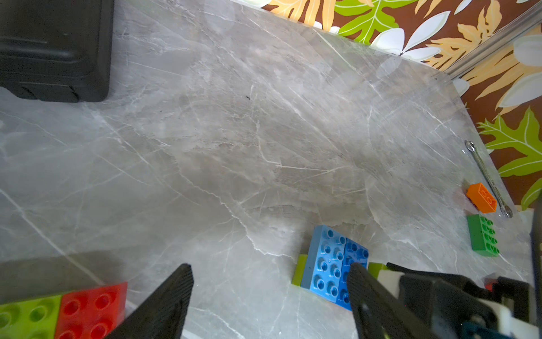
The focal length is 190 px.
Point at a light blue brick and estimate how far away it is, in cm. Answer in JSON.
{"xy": [326, 250], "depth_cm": 20.4}
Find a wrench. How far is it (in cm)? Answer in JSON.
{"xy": [494, 187], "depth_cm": 44.1}
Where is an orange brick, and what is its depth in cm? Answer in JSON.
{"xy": [478, 194], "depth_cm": 37.9}
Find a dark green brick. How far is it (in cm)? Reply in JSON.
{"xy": [482, 232], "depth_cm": 34.6}
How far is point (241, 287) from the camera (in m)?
0.197
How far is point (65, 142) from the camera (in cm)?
18.5
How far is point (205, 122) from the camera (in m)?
0.245
